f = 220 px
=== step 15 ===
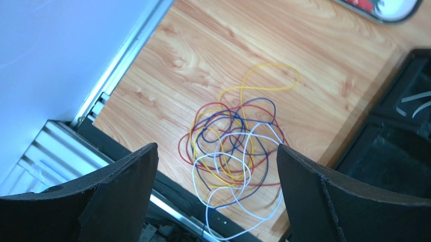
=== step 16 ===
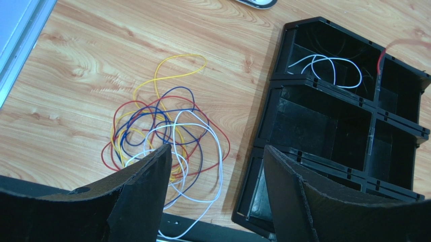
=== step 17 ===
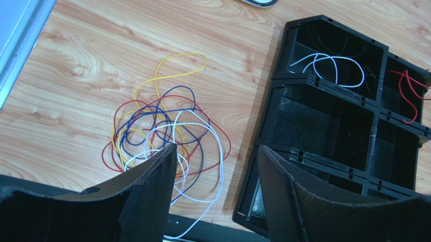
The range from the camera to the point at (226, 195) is 36.2cm.
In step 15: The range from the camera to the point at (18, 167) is 36.5cm.
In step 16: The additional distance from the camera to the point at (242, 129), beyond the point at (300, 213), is 30.4cm.
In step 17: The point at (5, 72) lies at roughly 30.3cm from the camera.
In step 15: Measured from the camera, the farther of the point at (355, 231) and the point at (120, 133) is the point at (120, 133).
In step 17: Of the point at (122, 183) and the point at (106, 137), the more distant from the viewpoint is the point at (106, 137).
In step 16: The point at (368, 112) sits 35.8cm from the camera.
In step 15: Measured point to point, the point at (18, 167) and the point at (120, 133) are 18.3cm apart.
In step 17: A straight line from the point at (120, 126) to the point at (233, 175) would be 19.7cm long.
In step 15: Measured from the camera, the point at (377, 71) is 35.3cm away.
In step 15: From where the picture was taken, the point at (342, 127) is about 35.1cm away.
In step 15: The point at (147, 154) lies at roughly 12.6cm from the camera.
